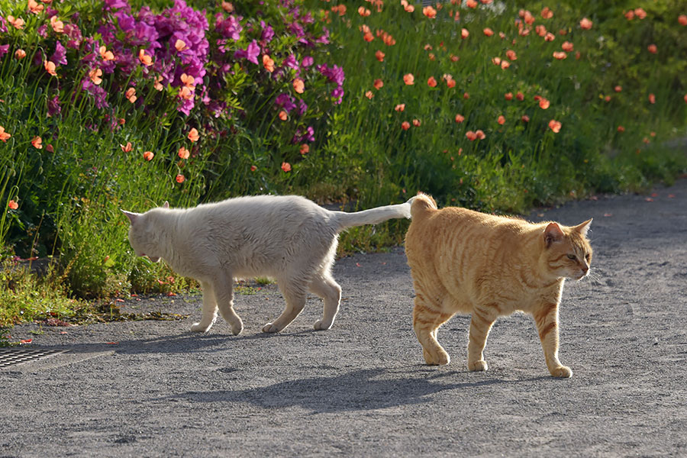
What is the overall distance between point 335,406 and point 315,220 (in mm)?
3856

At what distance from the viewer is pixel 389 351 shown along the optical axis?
12.1 m

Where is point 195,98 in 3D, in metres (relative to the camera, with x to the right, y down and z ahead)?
(-1.44, -1.27, 18.44)

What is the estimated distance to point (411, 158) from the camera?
22406 mm

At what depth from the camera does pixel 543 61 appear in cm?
2953

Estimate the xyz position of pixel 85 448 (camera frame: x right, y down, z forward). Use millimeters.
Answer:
(-1114, 949, 8180)

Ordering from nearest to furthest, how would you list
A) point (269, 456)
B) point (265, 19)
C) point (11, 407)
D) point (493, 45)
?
point (269, 456), point (11, 407), point (265, 19), point (493, 45)

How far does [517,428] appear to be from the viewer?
866 centimetres

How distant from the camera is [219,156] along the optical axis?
63.8 ft

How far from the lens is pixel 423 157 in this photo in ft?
72.7

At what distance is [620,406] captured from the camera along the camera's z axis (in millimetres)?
9414

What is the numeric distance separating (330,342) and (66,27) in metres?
5.08

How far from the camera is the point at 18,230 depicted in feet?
51.8

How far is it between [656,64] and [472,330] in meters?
23.8

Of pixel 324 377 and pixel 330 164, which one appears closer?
pixel 324 377

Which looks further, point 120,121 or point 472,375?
point 120,121

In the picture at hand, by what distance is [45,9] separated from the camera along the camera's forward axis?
54.7 feet

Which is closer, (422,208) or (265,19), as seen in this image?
(422,208)

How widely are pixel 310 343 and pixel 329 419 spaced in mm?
3553

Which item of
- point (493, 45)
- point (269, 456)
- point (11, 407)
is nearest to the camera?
point (269, 456)

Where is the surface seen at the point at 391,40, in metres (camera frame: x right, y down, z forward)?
(0.60, -2.37, 23.83)

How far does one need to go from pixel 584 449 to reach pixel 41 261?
813 centimetres

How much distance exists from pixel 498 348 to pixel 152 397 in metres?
3.11
